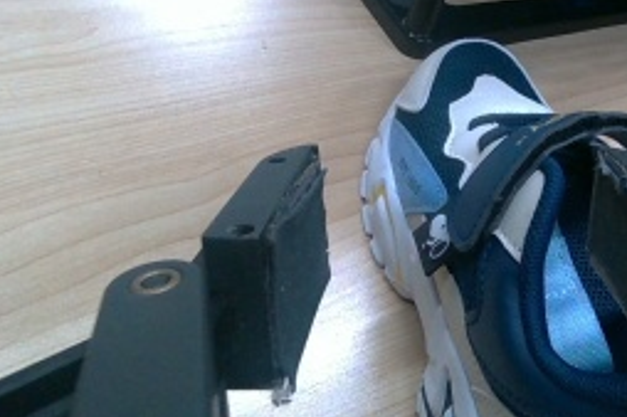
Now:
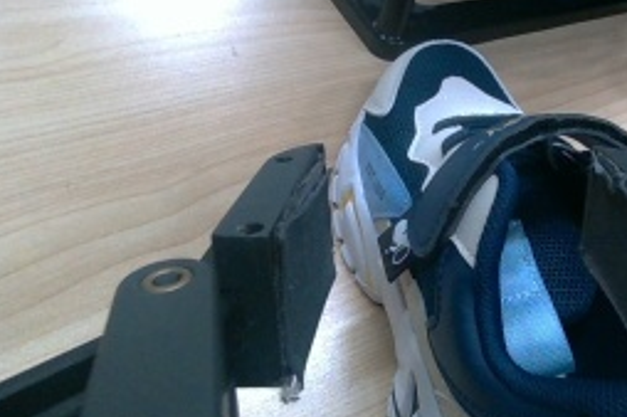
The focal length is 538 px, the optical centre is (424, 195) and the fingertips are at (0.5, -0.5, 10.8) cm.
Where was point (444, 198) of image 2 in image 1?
[487, 192]
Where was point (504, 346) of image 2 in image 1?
[549, 342]
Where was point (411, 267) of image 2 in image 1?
[448, 262]
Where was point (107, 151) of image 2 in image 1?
[140, 139]
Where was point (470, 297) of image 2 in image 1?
[515, 291]
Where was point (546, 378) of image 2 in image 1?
[596, 374]
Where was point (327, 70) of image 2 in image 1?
[355, 66]
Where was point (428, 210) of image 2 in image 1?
[469, 205]
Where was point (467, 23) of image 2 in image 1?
[491, 25]
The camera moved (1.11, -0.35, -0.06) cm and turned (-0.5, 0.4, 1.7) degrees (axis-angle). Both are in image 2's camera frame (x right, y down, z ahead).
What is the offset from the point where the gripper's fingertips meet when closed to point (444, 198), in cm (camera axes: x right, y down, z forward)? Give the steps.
Match in image 1: (487, 192)
Lens distortion: small
Corrected for the turn = (487, 192) rotated by (0.5, -0.4, -1.7) degrees = (483, 185)
Disparity in x = 483 − 444 = 39 px
Pixels from centre = 483 − 424 = 59 px
Depth = (focal length × move right − pixels from centre × move ahead) ÷ disparity = (538 × 1.11 − 59 × (-0.06)) ÷ 39 = (597.18 − (-3.54)) ÷ 39 = 600.72 ÷ 39 = 15.4 cm
Right of the camera = (x − centre x) × depth ÷ focal length = (444 − 424) × 15.4 ÷ 538 = 0.6 cm
Down from the camera = (y − centre y) × depth ÷ focal length = (198 − 195) × 15.4 ÷ 538 = 0.1 cm
Offset = (right, down, depth) − fingertips = (0.6, 0.1, 15.4) − (0.5, -0.5, 10.8) = (0.1, 0.6, 4.6) cm
If I closed now, would that point be between the fingertips? no
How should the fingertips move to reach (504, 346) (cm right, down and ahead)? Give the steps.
Match in image 1: (549, 342)
Lens distortion: small
Corrected for the turn = (549, 342) rotated by (0.5, -0.4, -1.7) degrees = (549, 333)
Disparity in x = 549 − 504 = 45 px
Pixels from centre = 549 − 424 = 125 px
Depth = (focal length × move right − pixels from centre × move ahead) ÷ disparity = (538 × 1.11 − 125 × (-0.06)) ÷ 45 = (597.18 − (-7.5)) ÷ 45 = 604.68 ÷ 45 = 13.4 cm
Right of the camera = (x − centre x) × depth ÷ focal length = (504 − 424) × 13.4 ÷ 538 = 2.0 cm
Down from the camera = (y − centre y) × depth ÷ focal length = (346 − 195) × 13.4 ÷ 538 = 3.8 cm
Offset = (right, down, depth) − fingertips = (2.0, 3.8, 13.4) − (0.5, -0.5, 10.8) = (1.5, 4.3, 2.6) cm
If I closed now, would that point be between the fingertips? no
